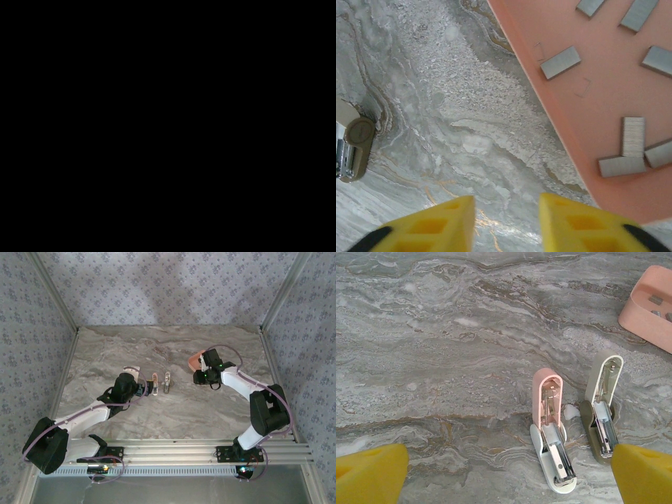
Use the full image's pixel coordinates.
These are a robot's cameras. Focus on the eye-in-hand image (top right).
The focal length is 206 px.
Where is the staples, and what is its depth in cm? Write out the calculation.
Position in the image: (560, 62)
Edge pixels: (543, 72), (577, 53)
Apparent size = sqrt((577 - 543)**2 + (72 - 53)**2) = 39 px
Real size ~ 2.6 cm
Distance from the camera = focal length * real size / apparent size = 206 * 2.6 / 39 = 13.7 cm
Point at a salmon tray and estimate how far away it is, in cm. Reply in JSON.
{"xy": [609, 88], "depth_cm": 13.7}
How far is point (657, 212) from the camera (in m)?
0.12
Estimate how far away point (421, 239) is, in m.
0.06
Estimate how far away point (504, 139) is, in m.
0.16
